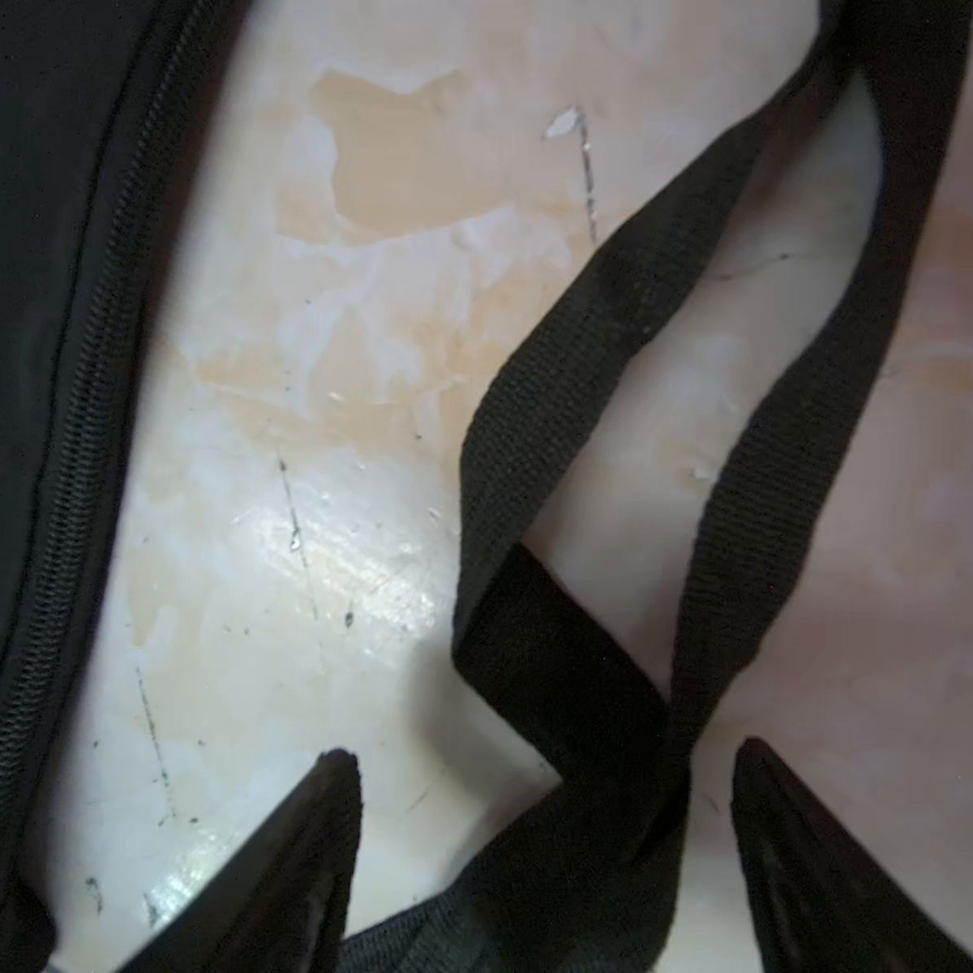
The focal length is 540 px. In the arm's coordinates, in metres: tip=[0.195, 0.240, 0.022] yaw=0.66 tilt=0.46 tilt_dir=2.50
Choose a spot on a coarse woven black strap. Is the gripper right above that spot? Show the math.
Coarse woven black strap: pixel (563, 897)
Going straight down, the gripper lands at: (555, 749)
Error right in the image ≈ 0.002 m
Error up in the image ≈ -0.024 m
Image right, in the arm's axes = (cos(yaw), sin(yaw)) = (cos(0.66), sin(0.66)) = (0.790, 0.613)
Image up, in the arm's axes = (-sin(yaw), cos(yaw)) = (-0.613, 0.790)
Move = error right * image right + error up * image up = 0.002 * (0.790, 0.613) + (-0.024) * (-0.613, 0.790) = (0.016, -0.018) m
Target = tip + move = (0.195, 0.240) + (0.016, -0.018) = (0.211, 0.222) m
Length of the move = sqrt(0.016^2 + (-0.018)^2) = 0.024 m
Lined up (within 0.02 m)? 0.024 >= 0.02, so no
